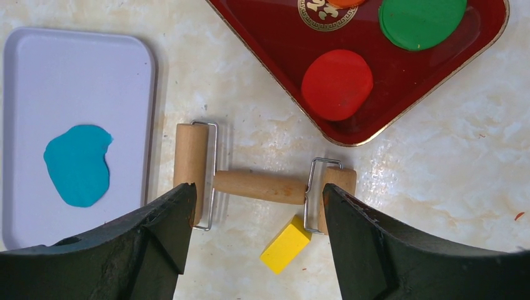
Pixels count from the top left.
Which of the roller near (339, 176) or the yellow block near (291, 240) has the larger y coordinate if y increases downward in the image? the yellow block
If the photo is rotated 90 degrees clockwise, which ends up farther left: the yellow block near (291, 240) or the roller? the yellow block
